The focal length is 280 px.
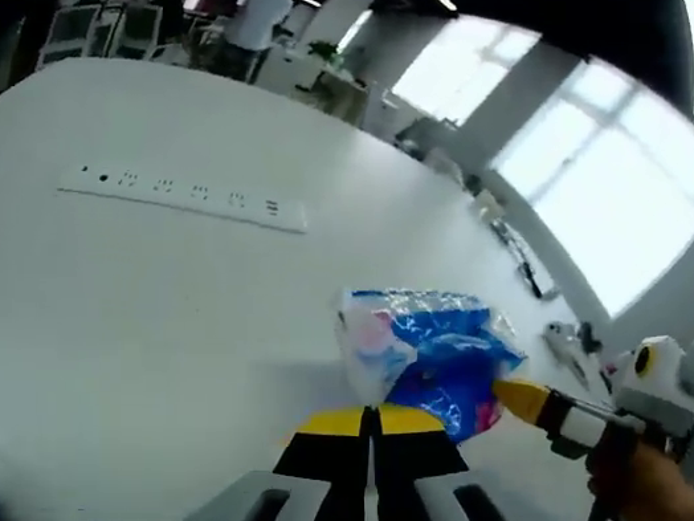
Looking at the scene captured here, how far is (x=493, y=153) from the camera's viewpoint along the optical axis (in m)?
2.262

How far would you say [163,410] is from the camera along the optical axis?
118 millimetres

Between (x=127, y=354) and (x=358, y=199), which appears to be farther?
(x=358, y=199)

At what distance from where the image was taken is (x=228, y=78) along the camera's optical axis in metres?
0.593

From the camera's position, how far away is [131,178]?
8.41 inches

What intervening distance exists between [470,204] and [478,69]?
2689 millimetres

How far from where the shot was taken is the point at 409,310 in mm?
163

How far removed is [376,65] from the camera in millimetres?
3928

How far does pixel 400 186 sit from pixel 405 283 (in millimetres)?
343

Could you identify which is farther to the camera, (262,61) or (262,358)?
(262,61)

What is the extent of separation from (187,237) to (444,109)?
11.103 feet

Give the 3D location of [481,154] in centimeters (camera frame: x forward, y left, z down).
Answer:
(234.8, -126.5, -104.3)

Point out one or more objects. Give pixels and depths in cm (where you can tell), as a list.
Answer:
- white table (107, 304)
- long white power strip (187, 196): 24.2 cm
- blue plastic pack (437, 357): 14.0 cm

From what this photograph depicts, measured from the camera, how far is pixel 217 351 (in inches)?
6.44

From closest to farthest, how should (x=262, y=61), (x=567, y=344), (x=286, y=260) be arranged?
(x=286, y=260), (x=567, y=344), (x=262, y=61)

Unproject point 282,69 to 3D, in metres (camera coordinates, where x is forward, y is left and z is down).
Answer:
(2.211, 0.630, -1.848)

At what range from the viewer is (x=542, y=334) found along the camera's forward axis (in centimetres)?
55.3

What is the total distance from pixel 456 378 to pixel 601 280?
214.5 cm
